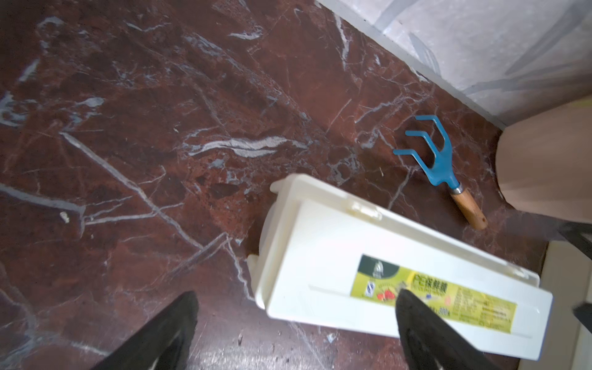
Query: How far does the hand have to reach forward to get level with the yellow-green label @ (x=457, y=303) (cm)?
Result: Around 6 cm to go.
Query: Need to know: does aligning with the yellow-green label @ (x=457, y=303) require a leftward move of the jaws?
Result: no
